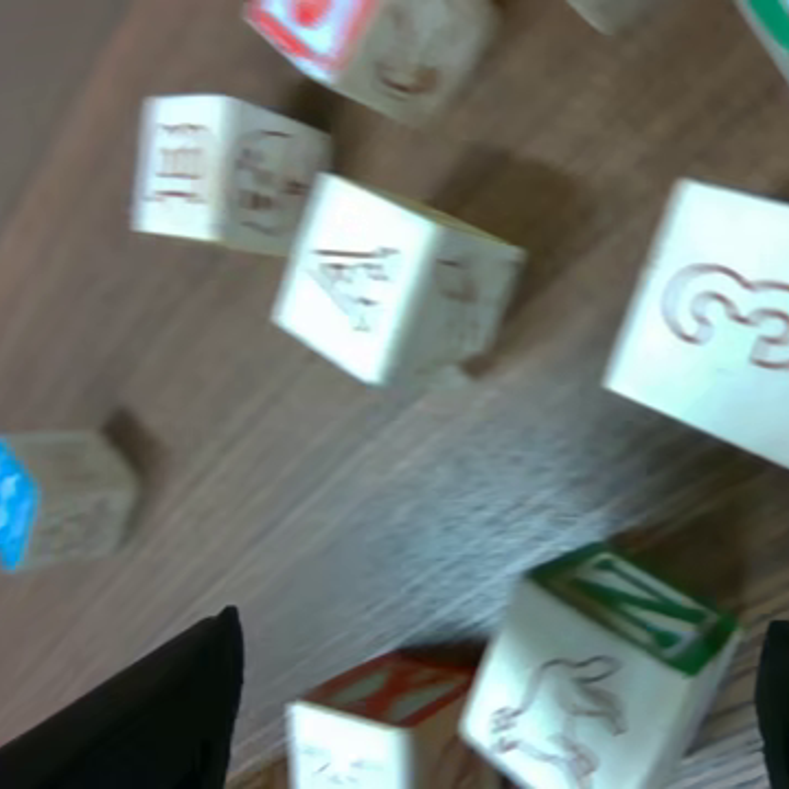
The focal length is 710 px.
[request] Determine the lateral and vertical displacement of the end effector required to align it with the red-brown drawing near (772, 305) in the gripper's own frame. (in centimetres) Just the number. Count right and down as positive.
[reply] [3.5, -4.3]
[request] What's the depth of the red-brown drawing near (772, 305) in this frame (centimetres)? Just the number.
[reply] 9.1
